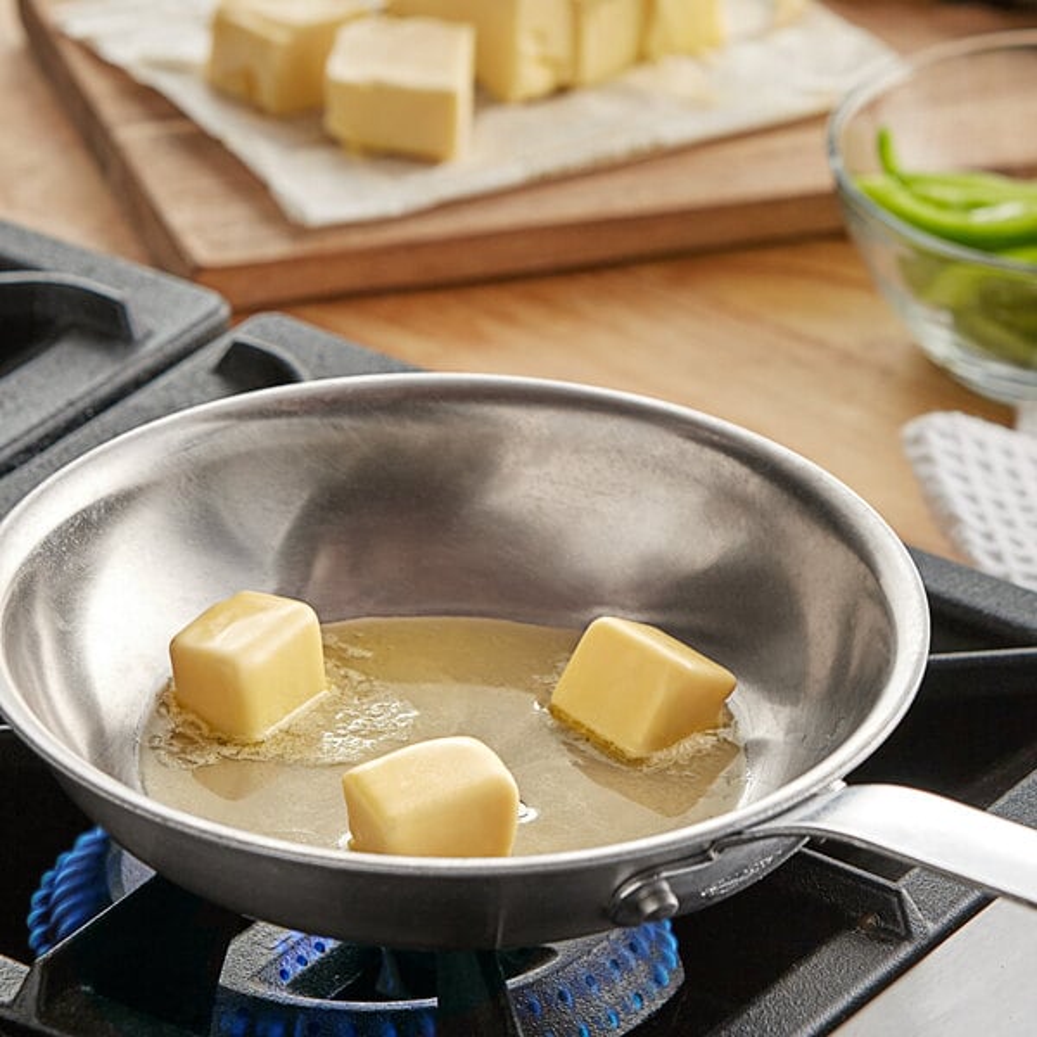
farther one between the margarine cube at pixel column 638, row 688 and the rivet on pan at pixel column 650, row 903: margarine cube
the margarine cube at pixel column 638, row 688 width (real) (mm): 30
the rivet on pan at pixel column 650, row 903 max extent (mm): 12
measured distance the margarine cube at pixel column 638, row 688 to the rivet on pan at pixel column 650, row 903 (mm): 103
